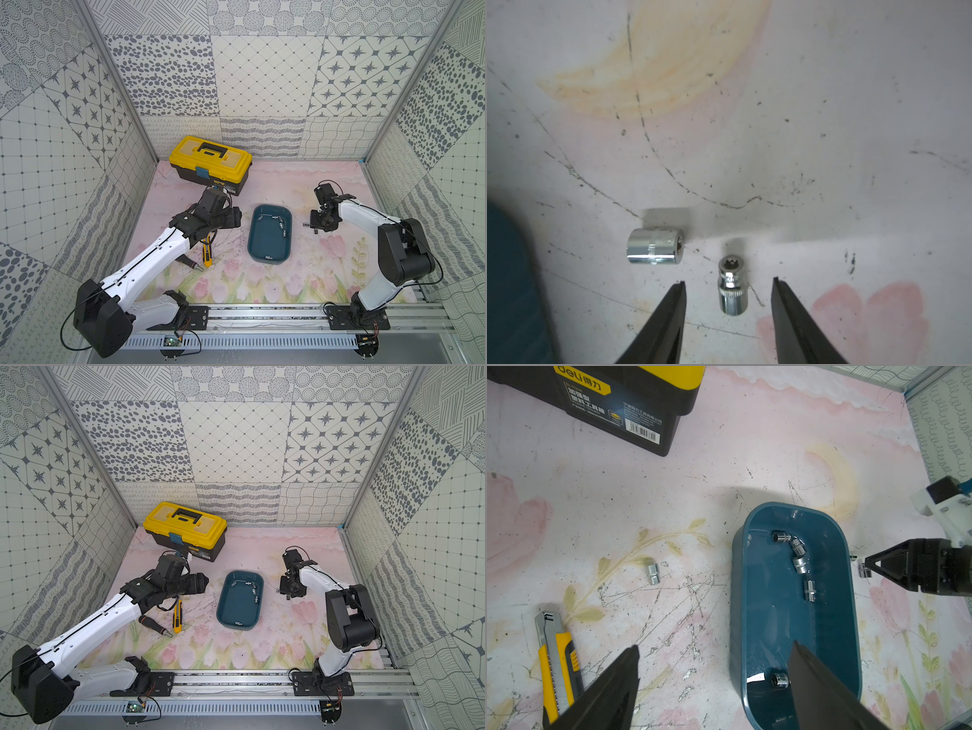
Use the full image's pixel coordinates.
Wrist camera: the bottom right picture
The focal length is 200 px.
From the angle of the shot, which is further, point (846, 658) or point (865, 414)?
point (865, 414)

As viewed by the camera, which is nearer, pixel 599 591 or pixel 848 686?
pixel 599 591

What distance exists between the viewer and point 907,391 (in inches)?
24.43

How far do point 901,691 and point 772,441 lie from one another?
18.59 inches

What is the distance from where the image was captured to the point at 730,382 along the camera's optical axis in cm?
36.0

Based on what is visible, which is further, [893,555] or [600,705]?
[893,555]

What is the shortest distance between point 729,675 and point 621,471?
28.9 cm

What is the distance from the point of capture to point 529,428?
0.740 feet

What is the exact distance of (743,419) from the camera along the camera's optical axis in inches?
14.07

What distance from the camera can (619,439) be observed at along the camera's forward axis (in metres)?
0.27

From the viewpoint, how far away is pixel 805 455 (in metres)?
0.40

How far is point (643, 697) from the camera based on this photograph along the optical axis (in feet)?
0.75

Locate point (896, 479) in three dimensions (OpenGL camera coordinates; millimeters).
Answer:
(387, 150, -502)

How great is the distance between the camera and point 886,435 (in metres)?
0.52

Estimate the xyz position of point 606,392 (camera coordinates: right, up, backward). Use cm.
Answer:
(-12.8, 15.0, -19.8)

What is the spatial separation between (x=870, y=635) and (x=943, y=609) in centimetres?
23.4

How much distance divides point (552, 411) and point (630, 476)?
117 millimetres
